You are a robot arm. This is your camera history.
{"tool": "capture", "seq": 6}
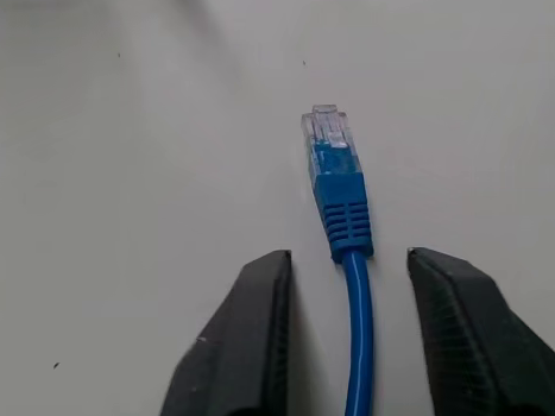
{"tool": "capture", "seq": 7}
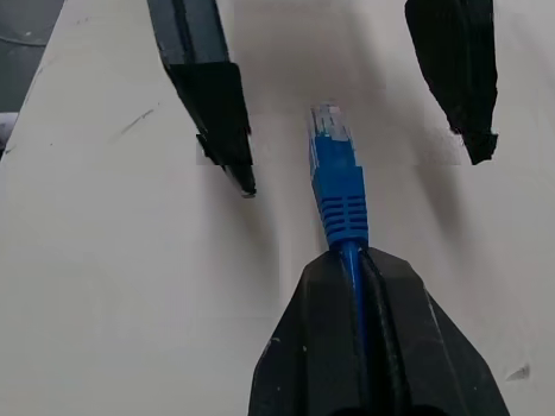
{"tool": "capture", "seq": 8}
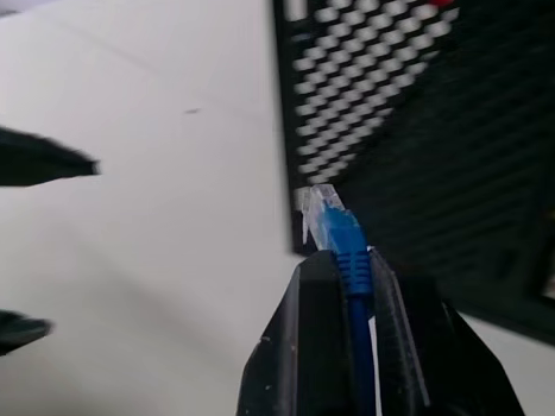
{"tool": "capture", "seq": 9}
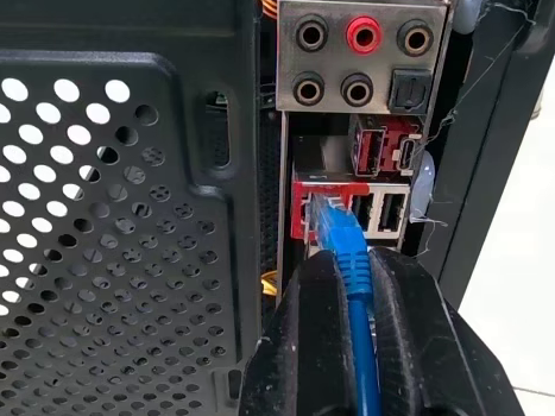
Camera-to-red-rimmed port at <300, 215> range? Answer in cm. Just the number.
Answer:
13.4
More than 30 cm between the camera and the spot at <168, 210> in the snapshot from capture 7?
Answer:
Nope
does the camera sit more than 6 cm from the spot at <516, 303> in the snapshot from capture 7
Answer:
Yep
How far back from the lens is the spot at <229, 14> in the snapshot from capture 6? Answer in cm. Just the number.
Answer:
16.5
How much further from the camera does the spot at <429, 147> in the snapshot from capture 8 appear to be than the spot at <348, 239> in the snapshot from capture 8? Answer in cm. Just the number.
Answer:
9.0
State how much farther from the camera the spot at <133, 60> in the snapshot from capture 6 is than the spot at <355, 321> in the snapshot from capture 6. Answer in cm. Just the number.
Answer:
5.7
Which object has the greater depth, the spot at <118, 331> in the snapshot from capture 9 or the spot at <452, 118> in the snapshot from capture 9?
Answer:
spot at <118, 331> in the snapshot from capture 9
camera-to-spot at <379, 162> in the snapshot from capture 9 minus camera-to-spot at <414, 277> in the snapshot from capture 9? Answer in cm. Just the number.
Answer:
5.3
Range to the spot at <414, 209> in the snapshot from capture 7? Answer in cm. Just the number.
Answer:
16.1
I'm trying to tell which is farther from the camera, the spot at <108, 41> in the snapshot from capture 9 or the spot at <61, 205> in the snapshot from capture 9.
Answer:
spot at <61, 205> in the snapshot from capture 9
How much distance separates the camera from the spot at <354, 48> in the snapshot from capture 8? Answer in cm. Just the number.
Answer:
18.2
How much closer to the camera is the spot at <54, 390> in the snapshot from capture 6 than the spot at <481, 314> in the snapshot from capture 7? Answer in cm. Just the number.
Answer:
5.0
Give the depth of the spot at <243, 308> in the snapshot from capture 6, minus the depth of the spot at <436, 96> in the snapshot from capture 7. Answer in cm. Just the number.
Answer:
-7.2
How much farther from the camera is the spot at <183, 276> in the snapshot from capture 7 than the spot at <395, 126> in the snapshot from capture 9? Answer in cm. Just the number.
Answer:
2.3
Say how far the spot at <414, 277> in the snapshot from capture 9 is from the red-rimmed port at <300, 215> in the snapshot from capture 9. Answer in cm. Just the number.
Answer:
6.3
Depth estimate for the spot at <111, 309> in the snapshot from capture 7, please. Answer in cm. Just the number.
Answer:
13.8
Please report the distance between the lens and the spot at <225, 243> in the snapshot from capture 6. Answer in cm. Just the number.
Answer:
10.9
